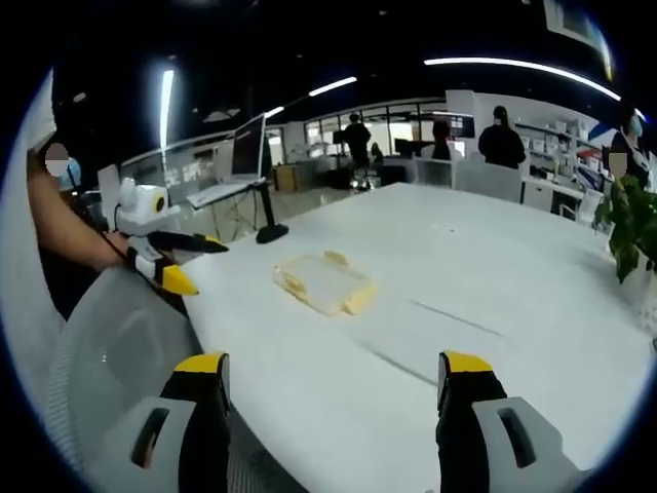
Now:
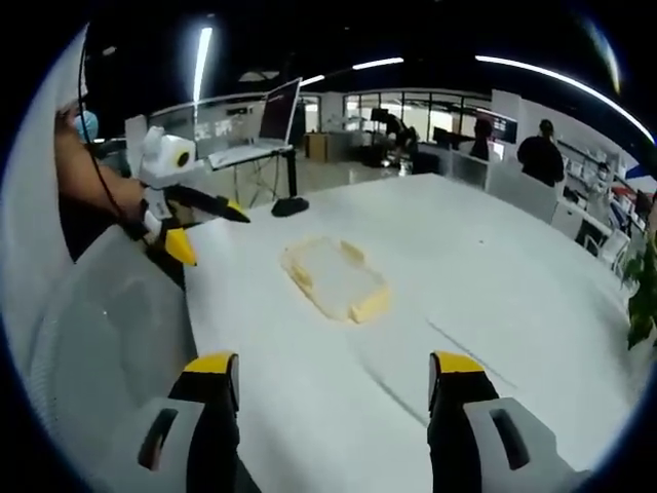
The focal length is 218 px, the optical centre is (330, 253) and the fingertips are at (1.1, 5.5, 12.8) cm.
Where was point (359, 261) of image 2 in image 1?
[344, 266]
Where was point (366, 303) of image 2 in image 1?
[355, 297]
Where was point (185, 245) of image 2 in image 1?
[183, 279]
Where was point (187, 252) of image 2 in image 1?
[186, 284]
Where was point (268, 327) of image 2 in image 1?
[272, 332]
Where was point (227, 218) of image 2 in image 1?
[210, 252]
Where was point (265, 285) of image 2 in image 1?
[263, 299]
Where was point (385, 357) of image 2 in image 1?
[382, 336]
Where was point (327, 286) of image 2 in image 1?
[320, 290]
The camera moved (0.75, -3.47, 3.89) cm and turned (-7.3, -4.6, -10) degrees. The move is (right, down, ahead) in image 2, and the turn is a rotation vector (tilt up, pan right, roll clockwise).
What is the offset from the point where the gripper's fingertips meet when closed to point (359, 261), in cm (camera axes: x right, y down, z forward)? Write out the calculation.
Same point in image 1: (344, 266)
Lens distortion: small
Without the rotation = (344, 266) rotated by (7.3, 4.6, 10) degrees = (362, 242)
Shift in y = 242 - 261 = -19 px
Pixels from centre = 242 - 253 = -11 px
Depth = (focal length × move down - pixels from centre × move ahead) / shift = (218 × (-3.47) - (-11) × 3.89) / (-19) = (-756.46 - (-42.79)) / (-19) = -713.67 / (-19) = 37.6 cm
Right of the camera = (x - centre x) × depth / focal length = (359 - 330) × 37.6 / 218 = 5.0 cm
Down from the camera = (y - centre y) × depth / focal length = (261 - 253) × 37.6 / 218 = 1.4 cm
From the fingertips = (right, down, depth) - fingertips = (5.0, 1.4, 37.6) - (1.1, 5.5, 12.8) = (3.9, -4.1, 24.8) cm
Is that point where the fingertips would close? no
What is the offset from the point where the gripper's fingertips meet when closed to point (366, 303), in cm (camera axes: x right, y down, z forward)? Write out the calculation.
Same point in image 1: (355, 297)
Lens distortion: small
Without the rotation = (355, 297) rotated by (7.3, 4.6, 10) degrees = (367, 274)
Shift in y = 274 - 303 = -29 px
Pixels from centre = 274 - 253 = 21 px
Depth = (focal length × move down - pixels from centre × move ahead) / shift = (218 × (-3.47) - 21 × 3.89) / (-29) = (-756.46 - 81.69) / (-29) = -838.15 / (-29) = 28.9 cm
Right of the camera ≈ 4.8 cm
Down from the camera ≈ 6.8 cm
From the fingertips = (right, down, depth) - fingertips = (4.8, 6.8, 28.9) - (1.1, 5.5, 12.8) = (3.7, 1.3, 16.1) cm
Is that point where the fingertips would close? no
